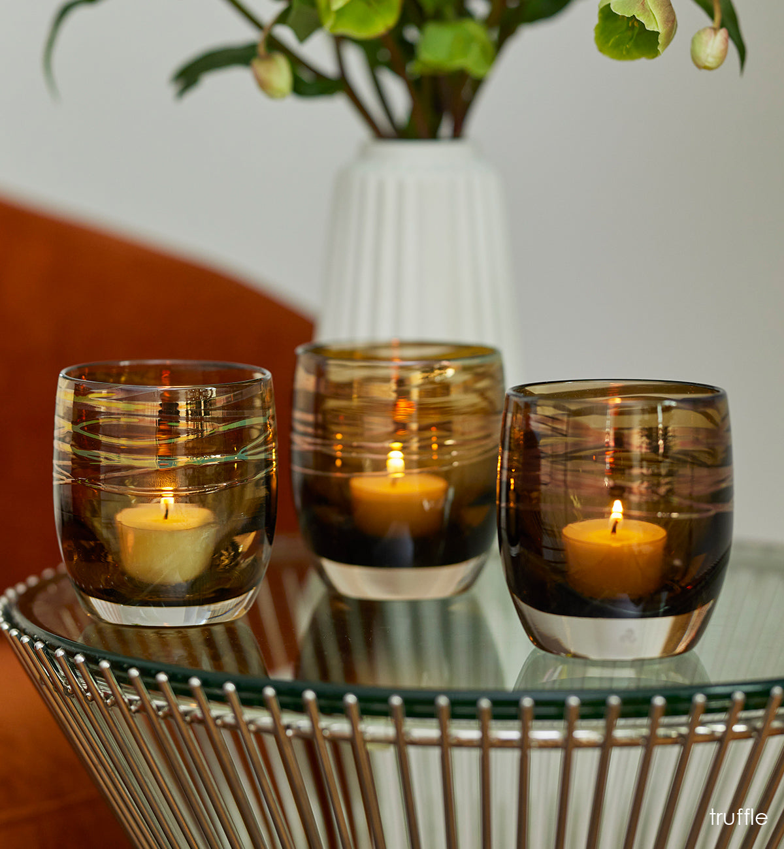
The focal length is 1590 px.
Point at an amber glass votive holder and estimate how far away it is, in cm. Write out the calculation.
Position in the image: (615, 512)
Edge pixels: (613, 658), (617, 381)
Size in pixels = √((617 − 613)² + (658 − 381)²) = 277 px
True size ≈ 10.3 cm
Depth = focal length × true size / size in pixels = 1590 × 10.3 / 277 = 59.1 cm
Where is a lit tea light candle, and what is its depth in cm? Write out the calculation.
Position in the image: (614, 556)
Edge pixels: (566, 554), (664, 558)
Size in pixels = √((664 − 566)² + (558 − 554)²) = 98 px
True size ≈ 3.6 cm
Depth = focal length × true size / size in pixels = 1590 × 3.6 / 98 = 58.4 cm
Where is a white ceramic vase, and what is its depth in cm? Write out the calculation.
Position in the image: (421, 249)
Edge pixels: (377, 141), (508, 377)
Size in pixels = √((508 − 377)² + (377 − 141)²) = 270 px
True size ≈ 15.0 cm
Depth = focal length × true size / size in pixels = 1590 × 15.0 / 270 = 88.3 cm
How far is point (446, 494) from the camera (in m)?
0.67
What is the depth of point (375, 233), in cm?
88.6
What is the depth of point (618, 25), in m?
0.62
